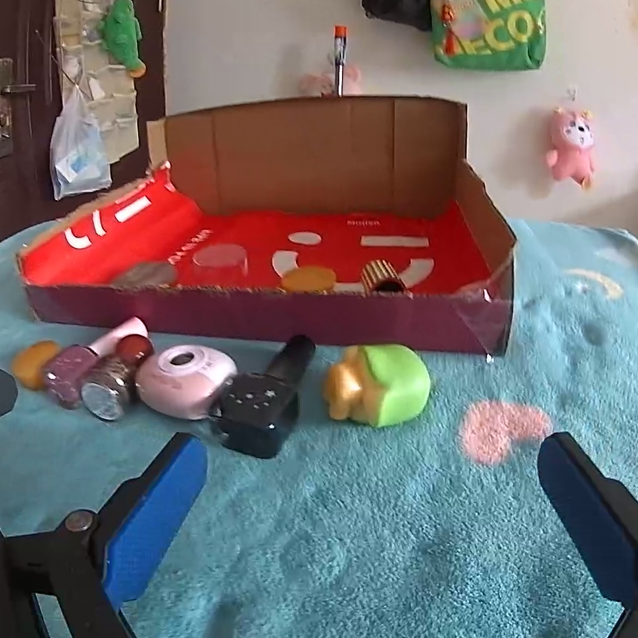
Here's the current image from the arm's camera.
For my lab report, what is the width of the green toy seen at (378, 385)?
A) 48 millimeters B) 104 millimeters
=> A
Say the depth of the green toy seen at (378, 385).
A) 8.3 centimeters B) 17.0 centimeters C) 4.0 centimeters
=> B
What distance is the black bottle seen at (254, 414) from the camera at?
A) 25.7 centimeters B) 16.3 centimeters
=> B
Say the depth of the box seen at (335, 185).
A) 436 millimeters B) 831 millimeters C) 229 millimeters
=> A
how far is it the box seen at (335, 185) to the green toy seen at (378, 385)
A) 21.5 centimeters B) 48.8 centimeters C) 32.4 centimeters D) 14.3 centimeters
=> C
